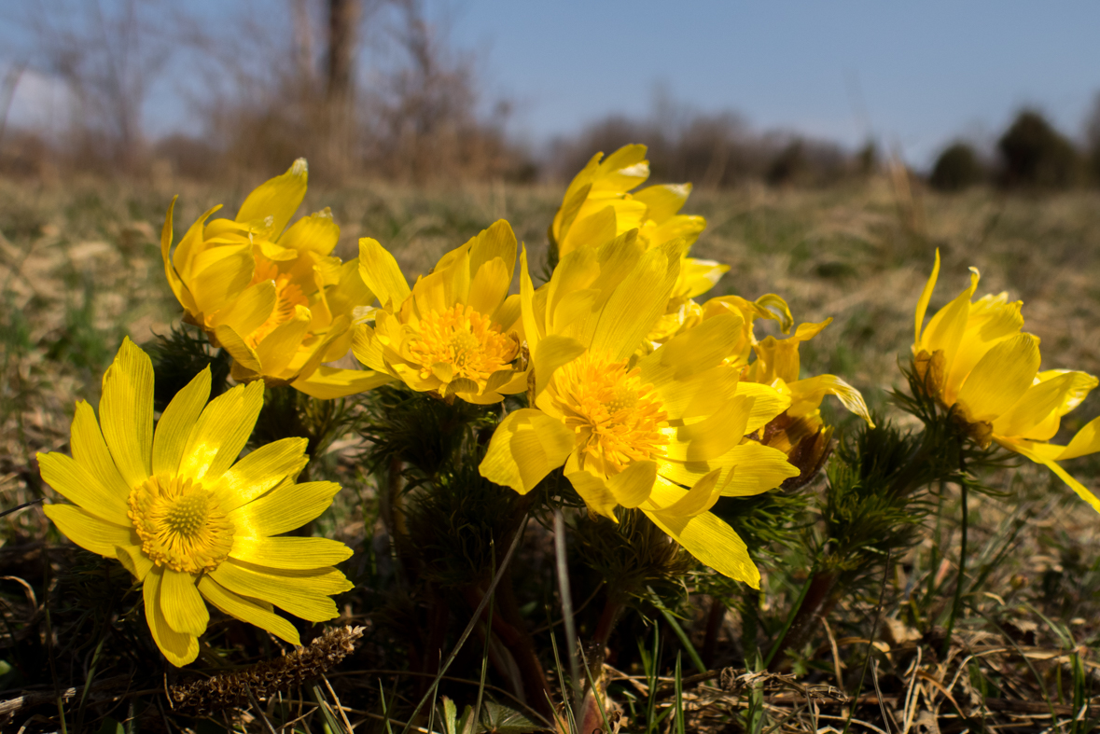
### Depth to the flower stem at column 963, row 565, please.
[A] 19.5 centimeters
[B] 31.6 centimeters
A

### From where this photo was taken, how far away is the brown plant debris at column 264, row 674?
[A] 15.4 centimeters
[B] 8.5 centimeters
A

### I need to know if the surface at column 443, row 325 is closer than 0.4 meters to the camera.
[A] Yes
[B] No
A

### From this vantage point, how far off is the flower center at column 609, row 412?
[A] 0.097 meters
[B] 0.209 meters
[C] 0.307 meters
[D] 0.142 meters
D

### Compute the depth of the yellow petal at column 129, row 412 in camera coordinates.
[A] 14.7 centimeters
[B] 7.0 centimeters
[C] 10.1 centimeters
A

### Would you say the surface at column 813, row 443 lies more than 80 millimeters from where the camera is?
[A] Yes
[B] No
A

